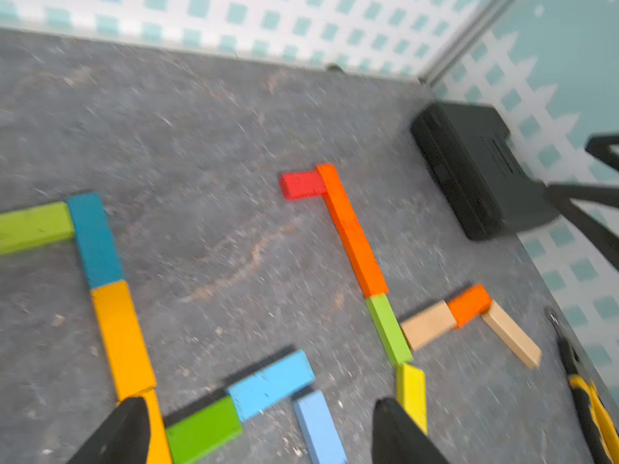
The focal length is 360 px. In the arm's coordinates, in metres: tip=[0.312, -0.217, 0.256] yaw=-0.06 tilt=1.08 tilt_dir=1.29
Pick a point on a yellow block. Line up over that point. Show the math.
Yellow block: pixel (112, 300)
Where the gripper would land: (141, 446)
Gap right in the picture ≈ -0.044 m
Gap up in the picture ≈ 0.102 m
Picture right, in the arm's axes = (cos(yaw), sin(yaw)) = (cos(-0.06), sin(-0.06)) = (0.998, -0.060)
Picture up, in the arm's axes = (-sin(yaw), cos(yaw)) = (0.060, 0.998)
Move = gap right · picture right + gap up · picture up = -0.044 · (0.998, -0.060) + 0.102 · (0.060, 0.998) = (-0.038, 0.104) m
New position = tip + move = (0.312, -0.217) + (-0.038, 0.104) = (0.274, -0.113) m
Distance to move = √((-0.038)² + 0.104²) = 0.111 m
Already lined up (within 0.02 m)? 0.111 ≥ 0.02, so no
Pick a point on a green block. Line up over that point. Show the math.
Green block: pixel (205, 431)
Where the gripper would land: (141, 446)
Gap right in the picture ≈ 0.047 m
Gap up in the picture ≈ 0.010 m
Picture right, in the arm's axes = (cos(yaw), sin(yaw)) = (cos(-0.06), sin(-0.06)) = (0.998, -0.060)
Picture up, in the arm's axes = (-sin(yaw), cos(yaw)) = (0.060, 0.998)
Move = gap right · picture right + gap up · picture up = 0.047 · (0.998, -0.060) + 0.010 · (0.060, 0.998) = (0.048, 0.007) m
New position = tip + move = (0.312, -0.217) + (0.048, 0.007) = (0.360, -0.210) m
Distance to move = √(0.048² + 0.007²) = 0.049 m
Already lined up (within 0.02 m)? 0.049 ≥ 0.02, so no
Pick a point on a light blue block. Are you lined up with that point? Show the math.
Light blue block: pixel (258, 391)
Where the gripper would land: (141, 446)
Gap right in the picture ≈ 0.095 m
Gap up in the picture ≈ 0.041 m
Picture right, in the arm's axes = (cos(yaw), sin(yaw)) = (cos(-0.06), sin(-0.06)) = (0.998, -0.060)
Picture up, in the arm's axes = (-sin(yaw), cos(yaw)) = (0.060, 0.998)
Move = gap right · picture right + gap up · picture up = 0.095 · (0.998, -0.060) + 0.041 · (0.060, 0.998) = (0.097, 0.035) m
New position = tip + move = (0.312, -0.217) + (0.097, 0.035) = (0.409, -0.182) m
Distance to move = √(0.097² + 0.035²) = 0.103 m
Lined up (within 0.02 m)? 0.103 ≥ 0.02, so no
